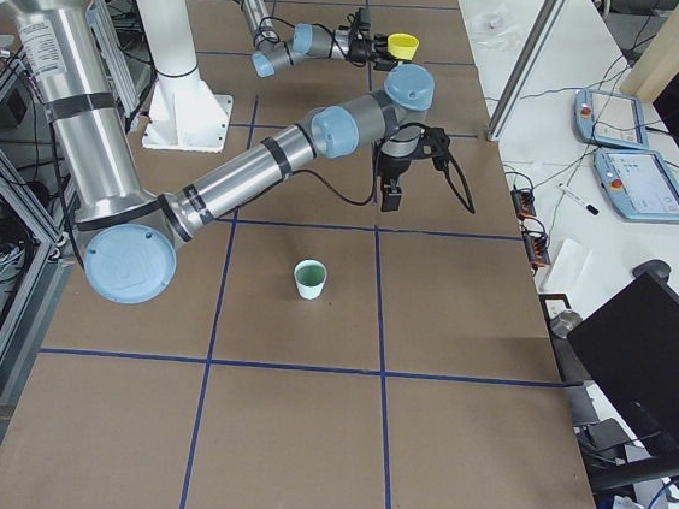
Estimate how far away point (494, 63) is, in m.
1.86
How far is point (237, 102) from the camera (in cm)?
154.7
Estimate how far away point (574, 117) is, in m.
1.63
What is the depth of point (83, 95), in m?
0.57
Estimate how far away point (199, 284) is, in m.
1.13
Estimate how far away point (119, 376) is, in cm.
100.3
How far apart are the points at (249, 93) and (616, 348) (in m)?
1.28
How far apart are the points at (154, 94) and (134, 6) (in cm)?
28.8
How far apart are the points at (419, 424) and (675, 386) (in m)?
0.45
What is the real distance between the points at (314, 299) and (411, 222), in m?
0.37
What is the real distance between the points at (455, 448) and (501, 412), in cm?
13.3
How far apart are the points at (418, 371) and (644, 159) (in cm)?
118.0
